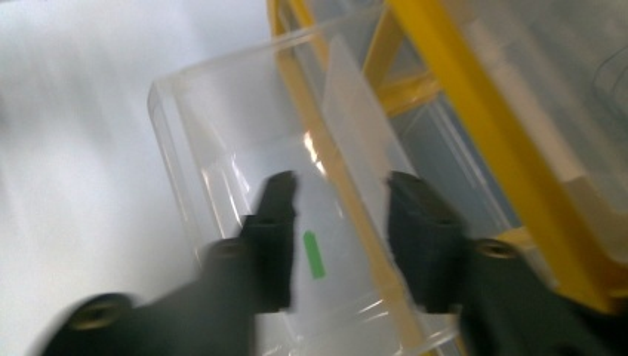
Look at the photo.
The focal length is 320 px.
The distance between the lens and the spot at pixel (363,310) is 28 centimetres.
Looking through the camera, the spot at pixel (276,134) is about 33 centimetres away.
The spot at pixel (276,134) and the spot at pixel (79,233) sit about 20 centimetres from each other.
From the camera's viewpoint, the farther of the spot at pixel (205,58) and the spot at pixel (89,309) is the spot at pixel (205,58).
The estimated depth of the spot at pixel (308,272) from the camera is 29 centimetres.
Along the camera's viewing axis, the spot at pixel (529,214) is 9 centimetres out.
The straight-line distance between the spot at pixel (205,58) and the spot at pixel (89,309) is 34 centimetres.
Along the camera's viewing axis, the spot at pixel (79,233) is 28 centimetres out.
